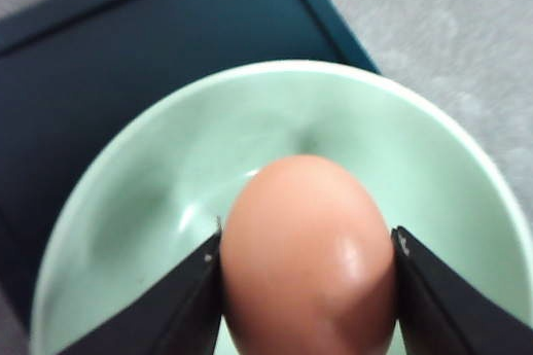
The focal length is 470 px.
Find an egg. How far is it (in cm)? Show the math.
Location: (308, 253)
Endpoints: (221, 268), (393, 266)
Size in the image = √((393 − 221)² + (268 − 266)²) = 172 px
Actual size ≈ 4.1 cm
Distance = focal length × actual size ÷ size in the image = 470 × 4.1 ÷ 172 = 11.2 cm
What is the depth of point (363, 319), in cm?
10.5
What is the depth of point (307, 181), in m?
0.115
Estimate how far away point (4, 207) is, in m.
0.168
